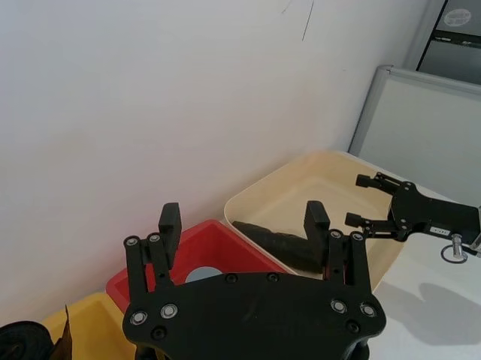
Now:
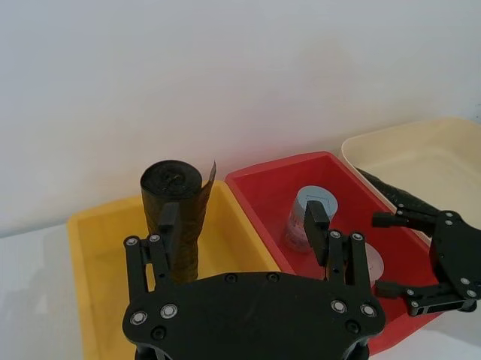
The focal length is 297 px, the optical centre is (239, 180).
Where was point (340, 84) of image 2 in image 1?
[205, 154]
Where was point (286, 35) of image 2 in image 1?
[134, 129]
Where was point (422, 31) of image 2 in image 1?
[265, 93]
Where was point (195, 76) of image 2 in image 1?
[36, 196]
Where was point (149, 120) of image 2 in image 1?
out of view
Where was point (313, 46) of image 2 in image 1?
[166, 131]
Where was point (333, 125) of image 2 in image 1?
[212, 189]
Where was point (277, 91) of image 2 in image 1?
[142, 179]
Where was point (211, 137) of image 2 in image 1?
[79, 246]
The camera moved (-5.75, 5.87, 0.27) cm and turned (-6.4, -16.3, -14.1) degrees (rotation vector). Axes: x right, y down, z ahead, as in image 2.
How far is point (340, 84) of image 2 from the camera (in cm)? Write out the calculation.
Match in image 1: (205, 154)
Lens distortion: small
With the camera's turn undone = (205, 154) rotated by (6.4, 16.3, 14.1) degrees = (301, 123)
Disparity in x = 301 - 340 = -39 px
Pixels from centre = 301 - 239 = 62 px
Depth = (focal length × move right - pixels from centre × move ahead) / disparity = (297 × (-5.75) - 62 × 0.27) / (-39) = (-1707.75 - 16.74) / (-39) = -1724.49 / (-39) = 44.2 cm
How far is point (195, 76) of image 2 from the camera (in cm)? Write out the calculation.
Match in image 1: (36, 196)
Lens distortion: small
With the camera's turn undone = (36, 196) rotated by (6.4, 16.3, 14.1) degrees = (146, 129)
Disparity in y = 129 - 76 = 53 px
Pixels from centre = 129 - 180 = -51 px
Depth = (focal length × move down - pixels from centre × move ahead) / disparity = (297 × 5.87 - (-51) × 0.27) / 53 = (1743.39 - (-13.77)) / 53 = 1757.16 / 53 = 33.2 cm
